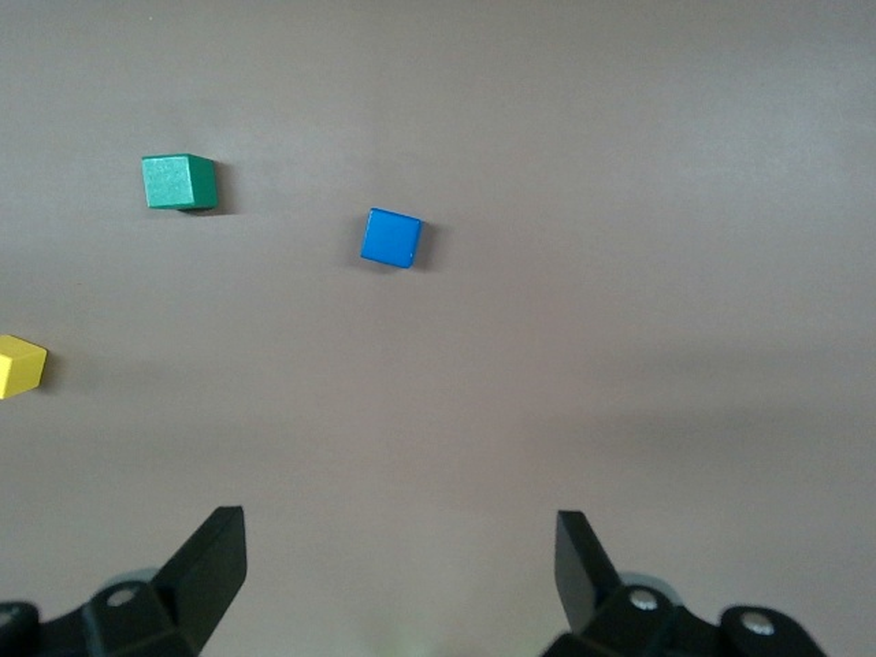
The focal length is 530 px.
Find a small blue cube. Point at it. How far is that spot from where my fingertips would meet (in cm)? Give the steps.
Where the fingertips would meet: pixel (406, 523), depth ≈ 16.4 cm
Small blue cube: pixel (392, 237), depth ≈ 50.9 cm
Forward = object depth - fingertip depth = 50.9 - 16.4 = 34.5 cm
Right of the fingertips ≈ -3.7 cm
Down from the fingertips ≈ -14.9 cm
Total distance = sqrt(forward^2 + right^2 + down^2) = sqrt(34.5^2 + (-3.7)^2 + (-14.9)^2) = 37.8 cm
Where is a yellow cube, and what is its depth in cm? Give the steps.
Location: (19, 366)
Edge pixels: (24, 340), (24, 392)
Size in pixels = 392 - 340 = 52 px
True size ≈ 5.8 cm
Distance = focal length * true size / size in pixels = 530 * 5.8 / 52 = 59.1 cm
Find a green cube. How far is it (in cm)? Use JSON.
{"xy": [178, 182], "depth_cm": 51.5}
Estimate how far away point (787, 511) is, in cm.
59.2
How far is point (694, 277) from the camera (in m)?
0.55
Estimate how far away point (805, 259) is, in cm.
54.4
